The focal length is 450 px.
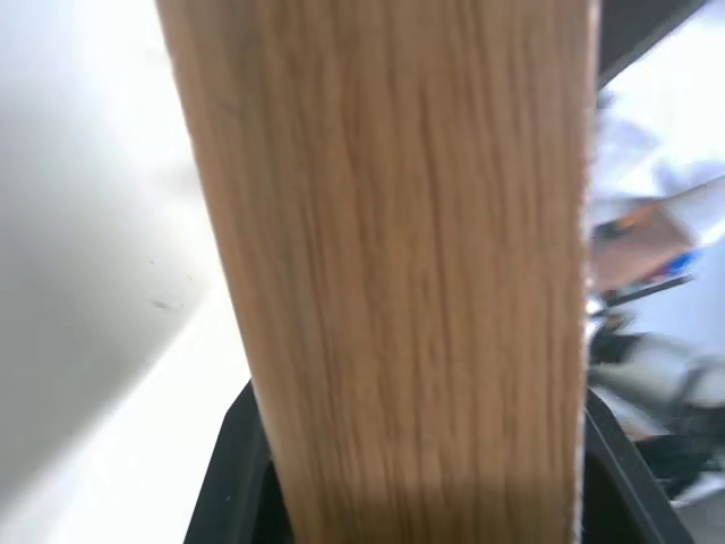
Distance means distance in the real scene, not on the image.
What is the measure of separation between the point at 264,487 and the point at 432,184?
46mm

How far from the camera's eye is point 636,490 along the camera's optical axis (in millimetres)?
61

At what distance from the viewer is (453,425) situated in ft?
0.177

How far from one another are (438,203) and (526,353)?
2.1cm

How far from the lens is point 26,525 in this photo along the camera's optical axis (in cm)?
16.0

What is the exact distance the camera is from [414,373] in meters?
0.053

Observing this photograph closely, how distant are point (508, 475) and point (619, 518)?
0.76 inches

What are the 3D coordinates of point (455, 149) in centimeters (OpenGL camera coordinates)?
(1.0, 1.3, -4.8)

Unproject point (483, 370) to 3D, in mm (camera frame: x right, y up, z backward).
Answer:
(14, -11, -52)

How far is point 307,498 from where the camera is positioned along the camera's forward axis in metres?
0.058

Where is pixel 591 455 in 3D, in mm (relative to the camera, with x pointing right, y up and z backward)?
(34, -27, -65)

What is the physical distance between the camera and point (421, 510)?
57 mm

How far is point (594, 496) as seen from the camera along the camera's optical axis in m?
0.065

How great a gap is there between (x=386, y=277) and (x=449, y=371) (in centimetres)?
1.3

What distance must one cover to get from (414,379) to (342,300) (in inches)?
0.49

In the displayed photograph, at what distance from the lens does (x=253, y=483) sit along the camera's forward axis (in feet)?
0.199

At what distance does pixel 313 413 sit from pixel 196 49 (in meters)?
0.043

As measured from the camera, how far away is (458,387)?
0.053 metres
